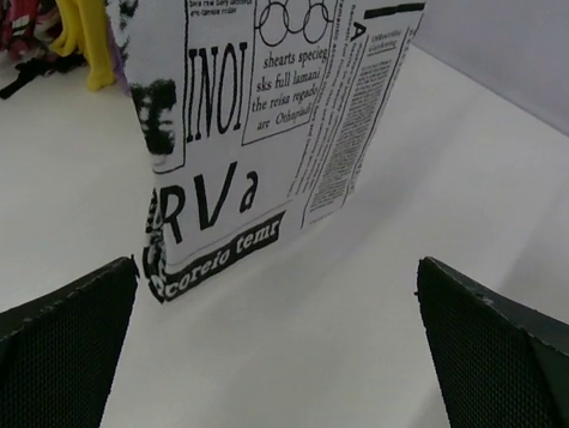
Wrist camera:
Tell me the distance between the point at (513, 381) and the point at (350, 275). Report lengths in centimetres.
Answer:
37.1
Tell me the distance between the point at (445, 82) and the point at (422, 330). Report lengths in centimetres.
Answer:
37.2
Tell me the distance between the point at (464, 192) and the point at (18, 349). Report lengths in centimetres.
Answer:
52.0
